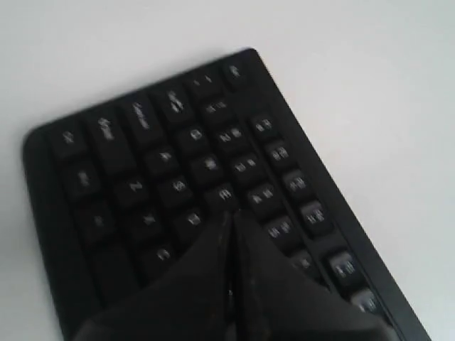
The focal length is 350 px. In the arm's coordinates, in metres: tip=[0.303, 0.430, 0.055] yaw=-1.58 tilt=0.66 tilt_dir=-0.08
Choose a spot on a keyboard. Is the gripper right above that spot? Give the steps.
Keyboard: at (129, 174)
Going straight down, the gripper lands at: (220, 258)
Gap right in the image ≈ -0.046 m
Gap up in the image ≈ 0.039 m
Image right, in the arm's axes = (cos(yaw), sin(yaw)) = (cos(-1.58), sin(-1.58)) = (-0.009, -1.000)
Image up, in the arm's axes = (-sin(yaw), cos(yaw)) = (1.000, -0.009)
Move = gap right × image right + gap up × image up = -0.046 × (-0.009, -1.000) + 0.039 × (1.000, -0.009) = (0.039, 0.046) m
Goal = tip + move = (0.303, 0.430) + (0.039, 0.046) = (0.342, 0.476) m
Length of the move = √(0.039² + 0.046²) = 0.060 m
Lined up (within 0.02 m)? 0.060 ≥ 0.02, so no
